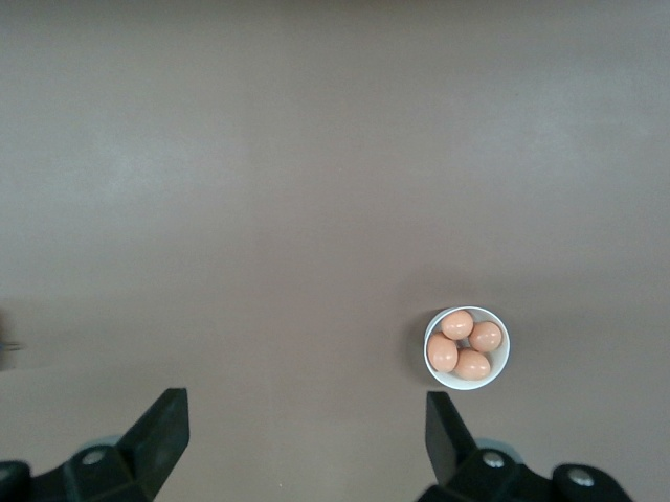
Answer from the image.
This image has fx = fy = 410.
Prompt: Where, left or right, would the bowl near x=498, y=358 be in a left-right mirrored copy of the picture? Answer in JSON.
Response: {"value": "left"}

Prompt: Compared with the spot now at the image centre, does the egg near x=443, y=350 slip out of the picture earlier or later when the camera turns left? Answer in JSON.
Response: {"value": "earlier"}

